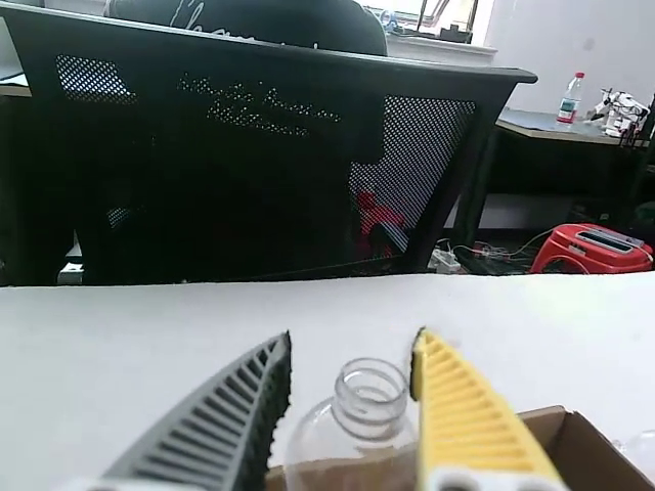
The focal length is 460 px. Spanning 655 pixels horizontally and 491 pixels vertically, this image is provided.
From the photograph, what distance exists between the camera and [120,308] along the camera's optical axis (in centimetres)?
32.4

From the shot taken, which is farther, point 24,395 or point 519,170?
point 519,170

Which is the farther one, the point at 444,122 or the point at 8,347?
the point at 444,122

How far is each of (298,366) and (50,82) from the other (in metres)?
0.304

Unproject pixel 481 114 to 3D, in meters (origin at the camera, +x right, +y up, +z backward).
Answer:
(0.152, 0.132, -0.458)

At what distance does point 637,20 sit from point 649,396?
2267 mm

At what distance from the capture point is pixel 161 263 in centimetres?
52.8

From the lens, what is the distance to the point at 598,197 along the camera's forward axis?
6.823 feet

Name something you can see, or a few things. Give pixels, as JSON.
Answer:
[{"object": "clear bottle", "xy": [359, 410]}, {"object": "black mesh chair", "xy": [267, 152]}]

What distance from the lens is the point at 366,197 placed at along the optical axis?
512mm

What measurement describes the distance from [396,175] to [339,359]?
256 millimetres

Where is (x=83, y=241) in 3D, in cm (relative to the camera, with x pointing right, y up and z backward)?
(-27.7, 0.6, -52.6)

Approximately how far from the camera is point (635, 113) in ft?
5.524

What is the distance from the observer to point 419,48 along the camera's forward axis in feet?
6.125

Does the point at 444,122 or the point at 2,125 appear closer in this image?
the point at 444,122

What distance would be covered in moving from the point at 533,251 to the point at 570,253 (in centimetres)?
77.1

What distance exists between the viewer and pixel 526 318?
14.87 inches

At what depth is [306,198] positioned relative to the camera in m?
0.492
